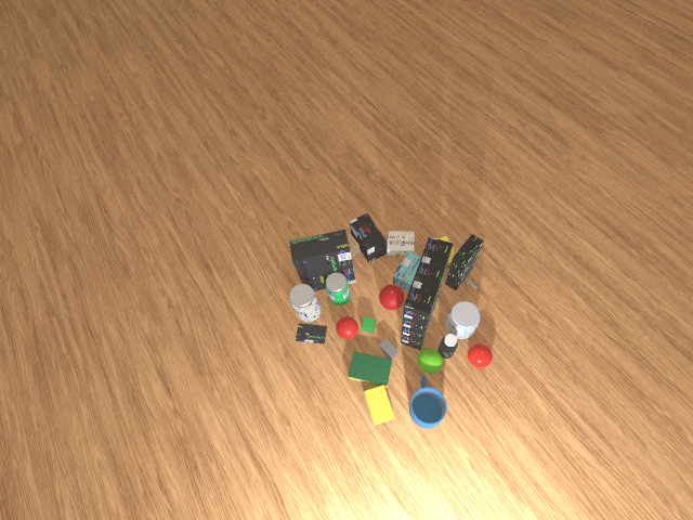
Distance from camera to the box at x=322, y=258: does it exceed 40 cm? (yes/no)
Yes
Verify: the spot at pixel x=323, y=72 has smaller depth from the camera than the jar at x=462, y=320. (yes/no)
No
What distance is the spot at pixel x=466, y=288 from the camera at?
121.1 cm
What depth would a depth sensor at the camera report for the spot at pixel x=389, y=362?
110.0 cm
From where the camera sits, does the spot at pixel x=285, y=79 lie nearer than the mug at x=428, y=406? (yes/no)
No
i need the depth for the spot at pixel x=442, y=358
108.9 cm
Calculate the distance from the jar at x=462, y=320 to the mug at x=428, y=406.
24.2 cm
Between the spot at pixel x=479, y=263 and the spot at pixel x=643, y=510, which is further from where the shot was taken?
The spot at pixel x=479, y=263
